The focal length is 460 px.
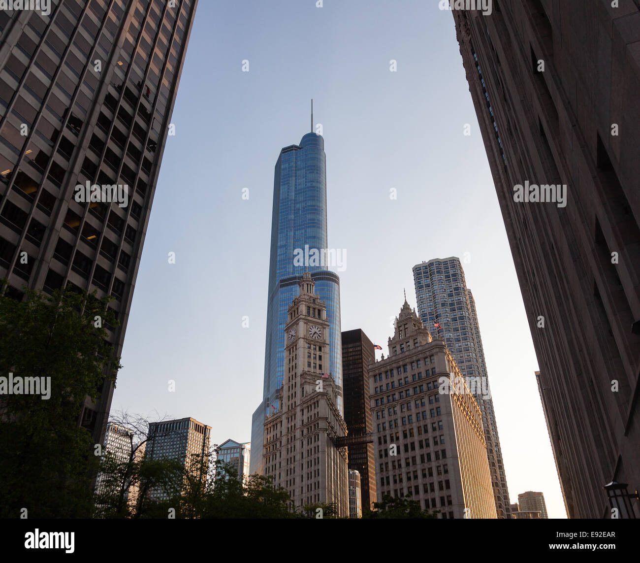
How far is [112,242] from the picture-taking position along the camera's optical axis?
4684 cm

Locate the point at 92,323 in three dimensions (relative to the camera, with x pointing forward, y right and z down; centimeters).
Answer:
(2292, -1133, 211)

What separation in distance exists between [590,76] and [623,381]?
427 inches

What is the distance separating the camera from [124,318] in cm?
4562

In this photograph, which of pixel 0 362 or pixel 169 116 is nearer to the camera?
pixel 0 362

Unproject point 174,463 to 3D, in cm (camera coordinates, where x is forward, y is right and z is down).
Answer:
(3419, -1085, 1354)

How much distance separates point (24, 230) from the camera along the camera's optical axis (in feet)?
123

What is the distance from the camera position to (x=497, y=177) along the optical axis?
192ft

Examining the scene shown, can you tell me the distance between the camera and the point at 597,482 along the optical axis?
3152 centimetres

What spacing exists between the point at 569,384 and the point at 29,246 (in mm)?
43891

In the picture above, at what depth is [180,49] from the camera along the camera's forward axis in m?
64.0

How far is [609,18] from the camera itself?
36.2ft

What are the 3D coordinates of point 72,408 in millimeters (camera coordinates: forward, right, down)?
(20531, -11068, 5649)

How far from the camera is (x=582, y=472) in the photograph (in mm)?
42812

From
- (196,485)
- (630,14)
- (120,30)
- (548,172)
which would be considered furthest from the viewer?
(120,30)

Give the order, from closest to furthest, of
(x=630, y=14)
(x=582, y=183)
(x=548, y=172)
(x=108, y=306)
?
(x=630, y=14) → (x=582, y=183) → (x=548, y=172) → (x=108, y=306)

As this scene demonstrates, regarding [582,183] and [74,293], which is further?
[74,293]

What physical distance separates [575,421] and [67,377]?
35.2 m

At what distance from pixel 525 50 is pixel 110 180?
4052cm

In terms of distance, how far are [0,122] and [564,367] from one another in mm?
48008

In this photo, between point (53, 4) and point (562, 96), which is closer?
point (562, 96)

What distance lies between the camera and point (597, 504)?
119 ft

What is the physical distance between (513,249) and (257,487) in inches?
1678
